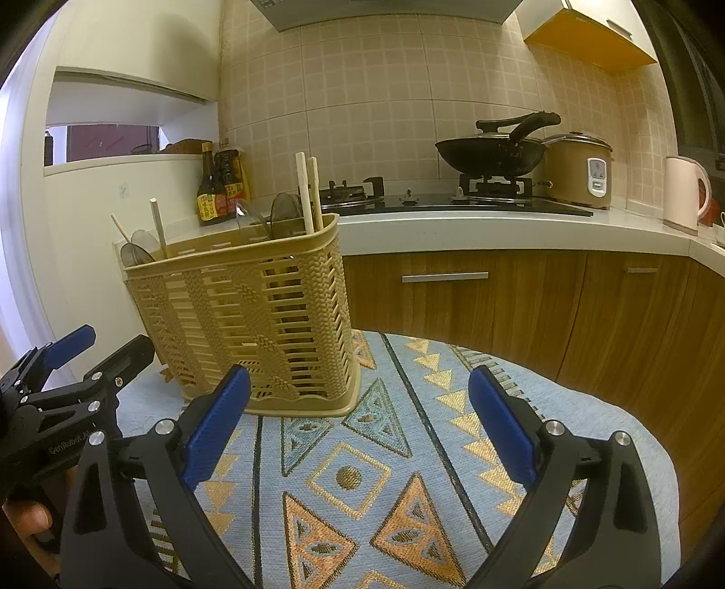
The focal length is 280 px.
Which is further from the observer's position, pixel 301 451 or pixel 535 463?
pixel 301 451

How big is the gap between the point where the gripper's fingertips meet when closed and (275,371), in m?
0.098

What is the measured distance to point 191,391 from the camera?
0.755 feet

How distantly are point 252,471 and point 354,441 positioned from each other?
8.2 centimetres

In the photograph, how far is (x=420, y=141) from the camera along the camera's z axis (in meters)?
0.858

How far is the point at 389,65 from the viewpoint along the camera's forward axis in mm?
745

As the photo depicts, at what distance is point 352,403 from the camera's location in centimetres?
22.2

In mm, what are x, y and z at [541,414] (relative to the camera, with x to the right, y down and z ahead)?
(146, 97, 178)

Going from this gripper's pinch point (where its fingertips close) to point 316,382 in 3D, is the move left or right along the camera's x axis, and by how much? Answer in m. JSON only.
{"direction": "left", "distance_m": 0.035}

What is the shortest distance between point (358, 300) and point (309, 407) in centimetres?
27.5

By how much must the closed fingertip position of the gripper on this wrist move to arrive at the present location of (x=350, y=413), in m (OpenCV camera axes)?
(-0.011, 0.061, 0.087)

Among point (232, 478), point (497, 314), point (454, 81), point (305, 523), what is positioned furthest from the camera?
point (454, 81)

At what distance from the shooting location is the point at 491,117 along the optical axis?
2.585 feet

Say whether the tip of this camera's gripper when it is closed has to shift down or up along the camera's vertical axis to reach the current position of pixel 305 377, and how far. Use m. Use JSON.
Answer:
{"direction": "down", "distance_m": 0.025}

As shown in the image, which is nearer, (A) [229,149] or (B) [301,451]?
(B) [301,451]

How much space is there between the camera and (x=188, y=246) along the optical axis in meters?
0.231

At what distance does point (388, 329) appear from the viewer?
0.493 metres

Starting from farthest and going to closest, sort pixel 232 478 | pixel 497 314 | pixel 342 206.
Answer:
pixel 342 206
pixel 497 314
pixel 232 478

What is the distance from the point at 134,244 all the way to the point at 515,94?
119.7cm

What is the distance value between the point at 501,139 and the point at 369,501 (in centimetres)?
66.9

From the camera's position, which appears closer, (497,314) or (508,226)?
(508,226)

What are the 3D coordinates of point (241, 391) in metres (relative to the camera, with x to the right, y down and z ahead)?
(-0.046, 0.037, 0.094)

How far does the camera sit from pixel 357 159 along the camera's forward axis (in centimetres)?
90.3

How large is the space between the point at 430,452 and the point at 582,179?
0.925m

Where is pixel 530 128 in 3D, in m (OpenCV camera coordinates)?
(0.322, -0.319, 0.388)

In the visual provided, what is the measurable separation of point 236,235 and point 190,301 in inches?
3.08

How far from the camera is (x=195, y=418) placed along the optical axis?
0.067 meters
